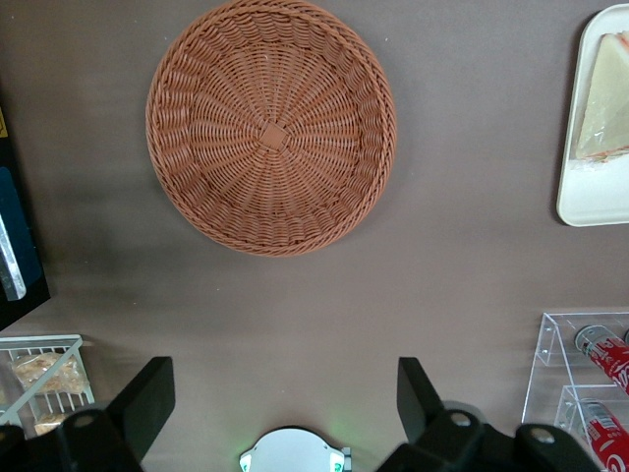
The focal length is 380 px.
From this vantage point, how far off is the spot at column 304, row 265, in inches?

Depth: 21.9 inches.

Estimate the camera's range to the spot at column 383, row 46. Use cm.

Estimated at 45.7 centimetres.

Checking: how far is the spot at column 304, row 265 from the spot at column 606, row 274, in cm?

About 44.4 centimetres.

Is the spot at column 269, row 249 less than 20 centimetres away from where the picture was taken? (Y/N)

N

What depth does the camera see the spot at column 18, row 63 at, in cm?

It's roughly 46.8 centimetres from the lens.

